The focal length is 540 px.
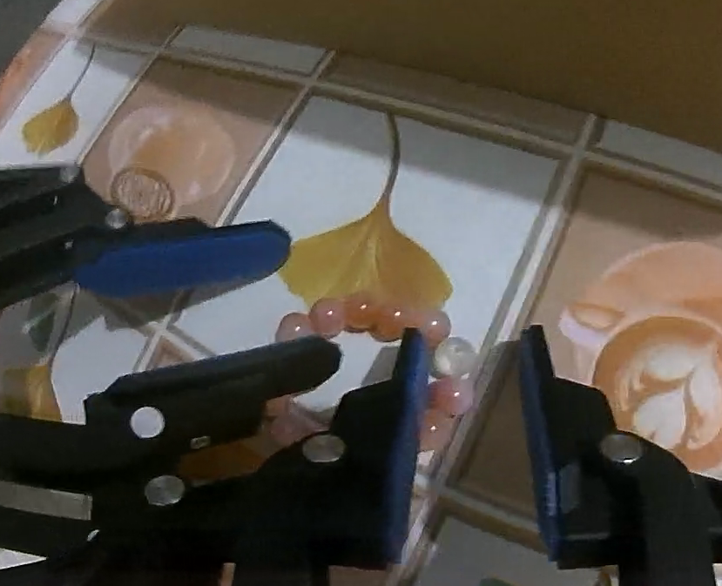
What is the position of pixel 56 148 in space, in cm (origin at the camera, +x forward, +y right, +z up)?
(22.9, -15.6, 6.3)

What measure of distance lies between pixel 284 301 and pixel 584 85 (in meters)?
0.109

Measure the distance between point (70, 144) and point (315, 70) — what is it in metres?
0.131

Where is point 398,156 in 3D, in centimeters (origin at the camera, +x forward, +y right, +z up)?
(16.4, 1.1, 4.3)

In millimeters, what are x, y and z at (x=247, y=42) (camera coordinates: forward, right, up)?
(209, -53, 104)

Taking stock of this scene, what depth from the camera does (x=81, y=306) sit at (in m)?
0.187

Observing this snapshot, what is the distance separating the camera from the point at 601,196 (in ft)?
0.453

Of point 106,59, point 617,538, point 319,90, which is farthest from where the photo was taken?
point 106,59

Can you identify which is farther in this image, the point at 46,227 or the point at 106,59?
the point at 106,59

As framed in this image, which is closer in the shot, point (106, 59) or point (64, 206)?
point (64, 206)

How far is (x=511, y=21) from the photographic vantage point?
0.128 metres

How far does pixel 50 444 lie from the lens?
0.088 metres

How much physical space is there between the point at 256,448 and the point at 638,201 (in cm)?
12.4

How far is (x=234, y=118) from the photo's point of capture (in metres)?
0.193

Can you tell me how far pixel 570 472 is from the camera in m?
0.076

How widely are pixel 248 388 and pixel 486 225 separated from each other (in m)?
0.079

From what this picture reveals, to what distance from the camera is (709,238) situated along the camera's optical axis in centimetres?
12.3

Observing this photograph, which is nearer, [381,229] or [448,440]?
[448,440]

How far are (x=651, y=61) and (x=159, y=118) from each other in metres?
0.188

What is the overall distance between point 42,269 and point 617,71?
0.163 m

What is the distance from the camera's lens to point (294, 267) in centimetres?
16.1

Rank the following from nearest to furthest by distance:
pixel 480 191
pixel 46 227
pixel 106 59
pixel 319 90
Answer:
pixel 46 227 < pixel 480 191 < pixel 319 90 < pixel 106 59

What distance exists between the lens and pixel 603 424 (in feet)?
0.279
